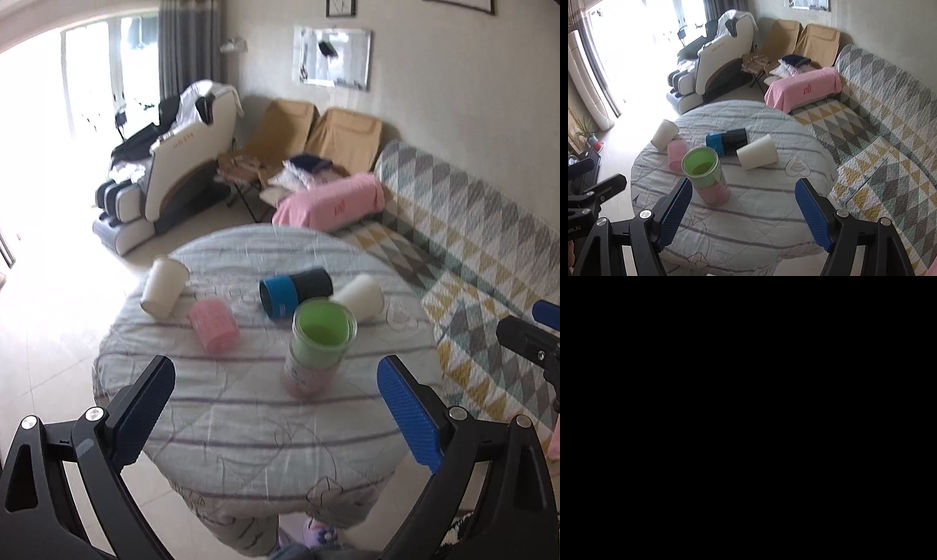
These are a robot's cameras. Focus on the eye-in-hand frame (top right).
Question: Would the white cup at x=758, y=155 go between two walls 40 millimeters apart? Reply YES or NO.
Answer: NO

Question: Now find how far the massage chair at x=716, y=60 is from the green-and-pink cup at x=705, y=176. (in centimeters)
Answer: About 175.2 centimeters, straight-line.

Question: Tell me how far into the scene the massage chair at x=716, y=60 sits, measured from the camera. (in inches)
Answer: 68.1 inches from the camera.

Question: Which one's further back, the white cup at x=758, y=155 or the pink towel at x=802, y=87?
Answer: The pink towel is more distant.

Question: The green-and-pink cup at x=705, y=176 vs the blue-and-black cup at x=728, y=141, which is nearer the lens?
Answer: The green-and-pink cup sits closer.

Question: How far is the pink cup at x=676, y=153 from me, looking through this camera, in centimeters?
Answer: Roughly 40.9 centimeters.

